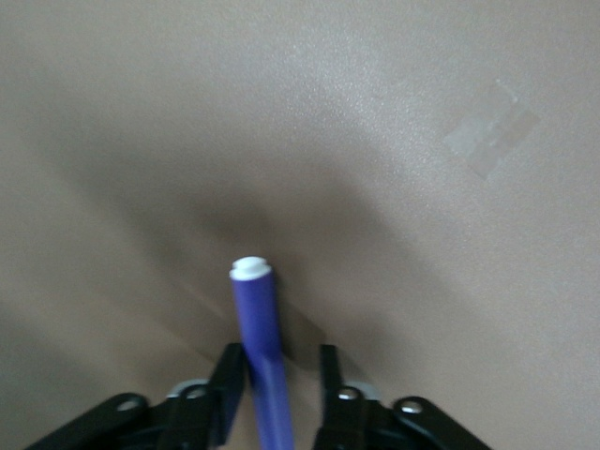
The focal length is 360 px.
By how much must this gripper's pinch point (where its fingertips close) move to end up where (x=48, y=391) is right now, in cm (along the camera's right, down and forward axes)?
(-10.8, 1.3, 0.3)

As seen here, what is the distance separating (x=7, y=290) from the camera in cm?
15.6

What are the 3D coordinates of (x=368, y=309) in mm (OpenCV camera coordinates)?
(27, 33, 150)

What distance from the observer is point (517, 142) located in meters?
0.132

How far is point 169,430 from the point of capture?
9.2cm

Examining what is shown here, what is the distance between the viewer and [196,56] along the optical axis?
13.0cm

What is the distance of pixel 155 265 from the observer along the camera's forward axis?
150 millimetres

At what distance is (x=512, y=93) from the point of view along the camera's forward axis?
0.128 metres

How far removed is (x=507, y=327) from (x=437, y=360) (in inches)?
1.25

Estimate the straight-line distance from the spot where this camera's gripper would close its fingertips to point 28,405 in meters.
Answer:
0.120

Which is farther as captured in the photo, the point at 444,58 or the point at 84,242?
the point at 84,242

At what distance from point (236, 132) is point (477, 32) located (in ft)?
0.300

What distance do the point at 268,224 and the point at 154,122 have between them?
0.058 m

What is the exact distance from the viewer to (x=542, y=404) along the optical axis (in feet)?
0.513

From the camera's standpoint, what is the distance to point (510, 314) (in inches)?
5.81

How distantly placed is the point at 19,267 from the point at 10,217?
22mm

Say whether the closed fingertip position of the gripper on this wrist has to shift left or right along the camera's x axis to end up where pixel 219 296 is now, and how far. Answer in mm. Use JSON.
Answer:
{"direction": "left", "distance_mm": 24}

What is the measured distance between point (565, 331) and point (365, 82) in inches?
5.09

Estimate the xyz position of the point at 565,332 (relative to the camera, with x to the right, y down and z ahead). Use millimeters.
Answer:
(108, 43, 148)

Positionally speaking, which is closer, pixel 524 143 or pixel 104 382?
pixel 524 143

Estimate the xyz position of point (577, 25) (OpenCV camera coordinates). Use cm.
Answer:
(9.3, -6.9, 12.2)

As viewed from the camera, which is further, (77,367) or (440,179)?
(77,367)

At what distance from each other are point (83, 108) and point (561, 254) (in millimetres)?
192

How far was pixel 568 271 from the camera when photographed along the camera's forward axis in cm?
14.2

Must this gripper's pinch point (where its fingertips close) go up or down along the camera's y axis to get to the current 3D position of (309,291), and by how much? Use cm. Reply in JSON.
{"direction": "up", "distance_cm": 3.7}
